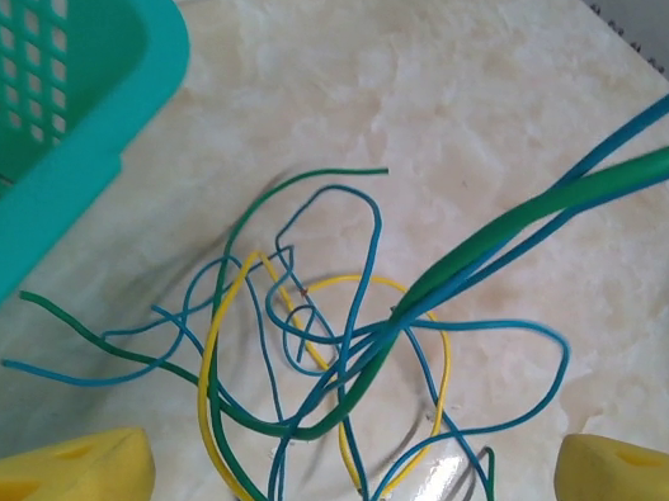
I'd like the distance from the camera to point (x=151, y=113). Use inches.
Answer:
Approximately 5.9 in
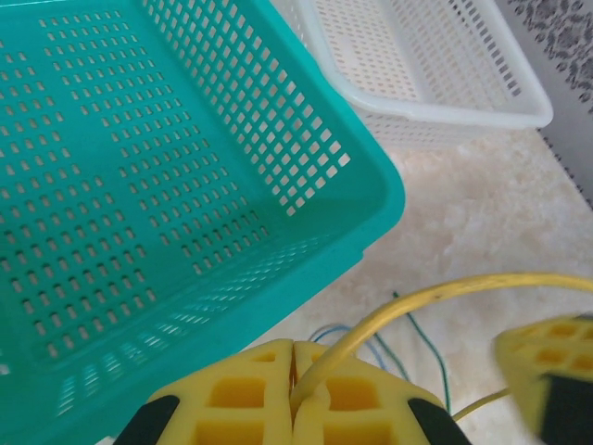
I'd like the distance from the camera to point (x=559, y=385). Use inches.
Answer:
Approximately 5.3 in
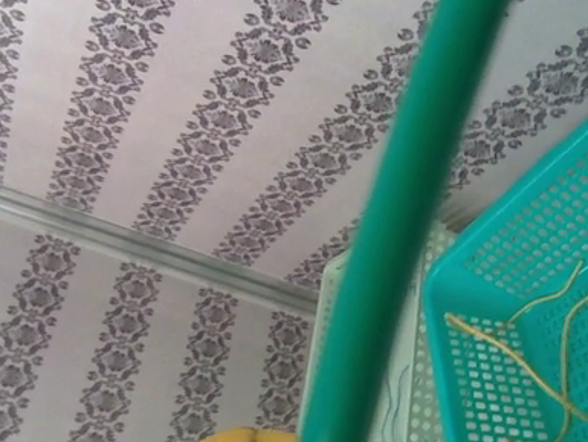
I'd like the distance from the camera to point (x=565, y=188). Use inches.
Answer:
Approximately 21.0 in
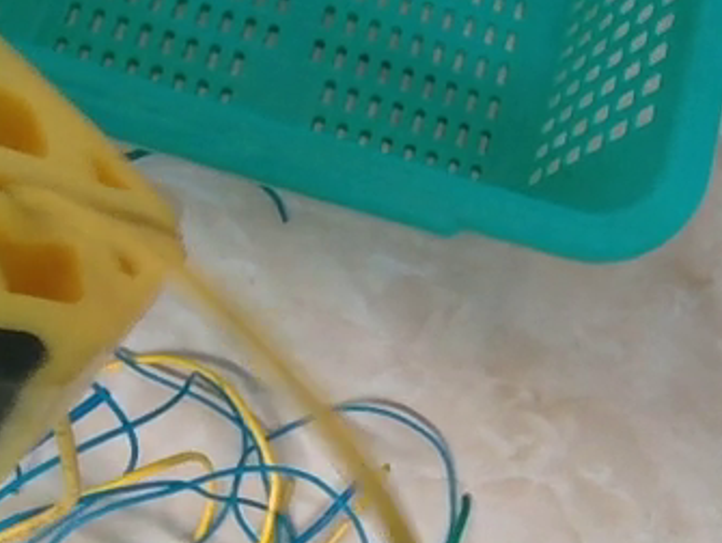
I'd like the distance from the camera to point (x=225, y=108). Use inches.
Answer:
Approximately 8.5 in
